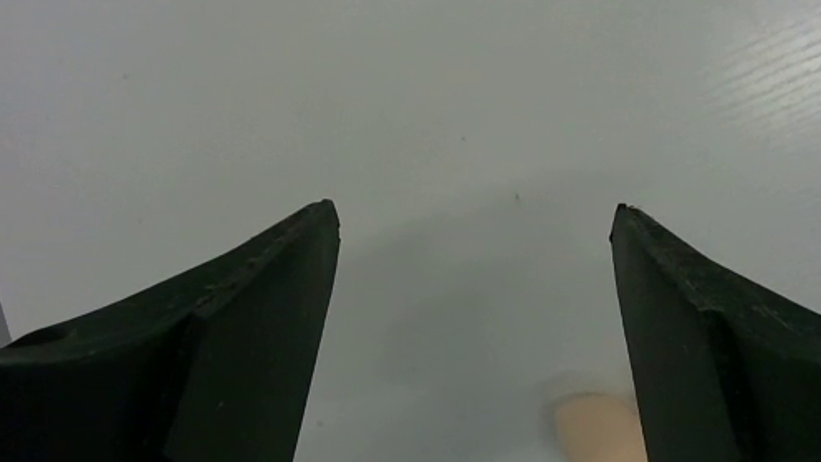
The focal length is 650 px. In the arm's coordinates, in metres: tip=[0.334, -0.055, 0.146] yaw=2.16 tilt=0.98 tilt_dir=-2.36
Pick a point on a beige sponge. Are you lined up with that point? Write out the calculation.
Beige sponge: at (604, 442)
Where the gripper would land, going straight down: (572, 203)
Gap right in the image: about 0.012 m
Gap up in the image: about -0.098 m
Image right, in the arm's axes = (cos(yaw), sin(yaw)) = (cos(2.16), sin(2.16)) = (-0.556, 0.831)
Image up, in the arm's axes = (-sin(yaw), cos(yaw)) = (-0.831, -0.556)
Move = gap right * image right + gap up * image up = 0.012 * (-0.556, 0.831) + (-0.098) * (-0.831, -0.556) = (0.075, 0.064) m
Target = tip + move = (0.334, -0.055) + (0.075, 0.064) = (0.409, 0.009) m
Distance to move = sqrt(0.075^2 + 0.064^2) = 0.099 m
Lined up (within 0.02 m)? 0.099 >= 0.02, so no
